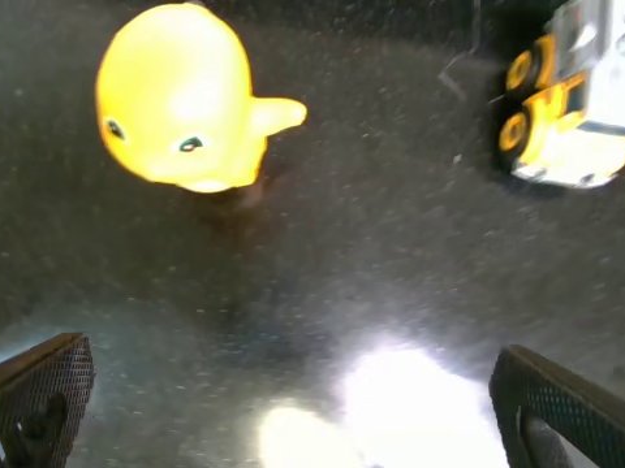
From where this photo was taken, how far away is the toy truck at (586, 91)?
Roughly 23.6 cm

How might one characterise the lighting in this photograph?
Bright, with strong glare reflected near the bottom

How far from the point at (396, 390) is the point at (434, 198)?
Roughly 12.7 cm

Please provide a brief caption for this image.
Two toys on a dark, glossy surface

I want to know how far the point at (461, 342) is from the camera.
Roughly 28.0 cm

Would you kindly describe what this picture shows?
A yellow animal-shaped toy and a partly visible yellow and white toy vehicle rest on a dark, shiny surface, with the two tips of a gripper at the lower corners.

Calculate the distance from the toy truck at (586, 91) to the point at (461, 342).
Roughly 15.9 cm

